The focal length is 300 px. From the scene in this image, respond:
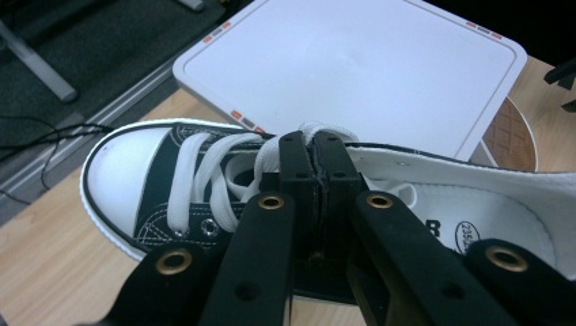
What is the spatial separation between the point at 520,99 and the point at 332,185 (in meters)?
0.557

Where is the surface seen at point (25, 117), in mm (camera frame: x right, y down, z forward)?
(-1109, -193, 1233)

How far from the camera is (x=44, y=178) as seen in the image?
1124 mm

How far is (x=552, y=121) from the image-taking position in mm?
463

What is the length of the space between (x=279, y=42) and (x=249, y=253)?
0.268 metres

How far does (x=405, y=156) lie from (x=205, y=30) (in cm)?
160.6

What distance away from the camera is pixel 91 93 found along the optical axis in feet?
4.265

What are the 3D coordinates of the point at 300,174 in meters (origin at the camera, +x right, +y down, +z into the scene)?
(0.004, 0.003, 0.090)

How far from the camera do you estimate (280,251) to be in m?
0.061

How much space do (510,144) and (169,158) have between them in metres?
0.428

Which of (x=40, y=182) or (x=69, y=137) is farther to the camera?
(x=69, y=137)

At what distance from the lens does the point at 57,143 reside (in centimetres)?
118.8

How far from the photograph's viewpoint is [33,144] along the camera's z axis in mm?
1181

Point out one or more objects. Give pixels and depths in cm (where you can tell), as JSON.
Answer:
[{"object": "sneaker", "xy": [136, 177]}, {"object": "platform", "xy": [353, 68], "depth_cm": 27.7}]

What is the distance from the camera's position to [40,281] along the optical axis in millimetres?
343

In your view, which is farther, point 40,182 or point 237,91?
point 40,182

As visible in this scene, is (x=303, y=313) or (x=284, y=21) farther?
(x=303, y=313)

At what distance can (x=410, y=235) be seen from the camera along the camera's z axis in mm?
65
